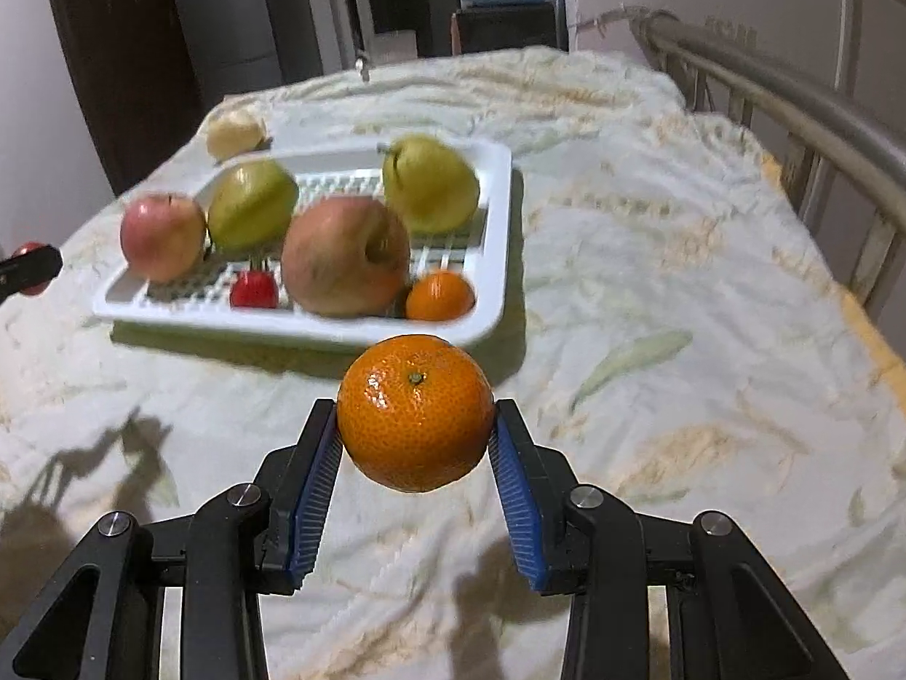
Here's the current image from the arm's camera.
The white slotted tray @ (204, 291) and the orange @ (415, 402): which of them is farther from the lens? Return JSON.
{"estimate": "white slotted tray"}
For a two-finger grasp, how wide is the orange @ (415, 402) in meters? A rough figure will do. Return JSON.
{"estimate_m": 0.04}
